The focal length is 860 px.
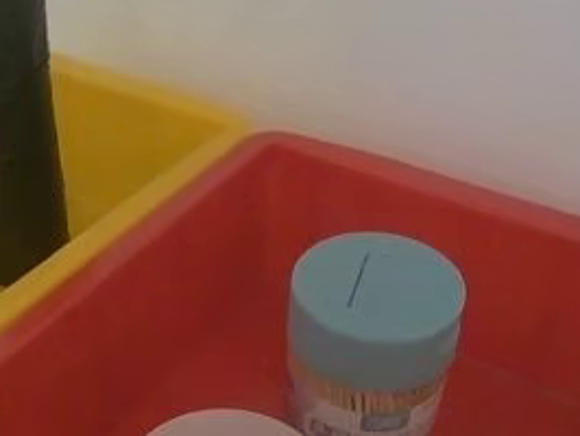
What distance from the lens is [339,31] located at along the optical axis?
1.175 feet

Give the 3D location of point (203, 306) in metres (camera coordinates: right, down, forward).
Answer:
(-0.032, 0.033, 0.318)

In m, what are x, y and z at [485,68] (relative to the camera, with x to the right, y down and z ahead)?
(0.070, -0.054, 0.337)

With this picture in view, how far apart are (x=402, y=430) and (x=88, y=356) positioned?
0.323 feet

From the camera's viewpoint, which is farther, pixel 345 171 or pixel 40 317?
pixel 345 171

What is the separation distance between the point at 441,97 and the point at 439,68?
0.037 ft

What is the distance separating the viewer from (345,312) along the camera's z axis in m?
0.235

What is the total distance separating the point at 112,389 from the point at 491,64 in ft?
0.595

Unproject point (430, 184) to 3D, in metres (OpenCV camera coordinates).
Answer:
(0.048, -0.011, 0.316)

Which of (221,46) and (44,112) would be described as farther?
(221,46)

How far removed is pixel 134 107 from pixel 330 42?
0.278 ft

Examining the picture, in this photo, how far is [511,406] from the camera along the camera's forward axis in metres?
0.312

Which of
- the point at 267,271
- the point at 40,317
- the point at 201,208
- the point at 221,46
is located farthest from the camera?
the point at 221,46

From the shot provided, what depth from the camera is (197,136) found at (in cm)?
35.2

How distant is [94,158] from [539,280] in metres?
0.195

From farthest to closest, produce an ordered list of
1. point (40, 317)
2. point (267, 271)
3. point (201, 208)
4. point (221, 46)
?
1. point (221, 46)
2. point (267, 271)
3. point (201, 208)
4. point (40, 317)

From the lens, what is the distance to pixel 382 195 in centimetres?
31.9

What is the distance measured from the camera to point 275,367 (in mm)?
323

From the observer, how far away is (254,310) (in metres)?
0.344

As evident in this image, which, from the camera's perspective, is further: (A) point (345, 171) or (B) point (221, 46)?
(B) point (221, 46)

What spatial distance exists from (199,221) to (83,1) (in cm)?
16.7

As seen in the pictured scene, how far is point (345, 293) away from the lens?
0.240m

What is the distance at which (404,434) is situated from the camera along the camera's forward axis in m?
0.254
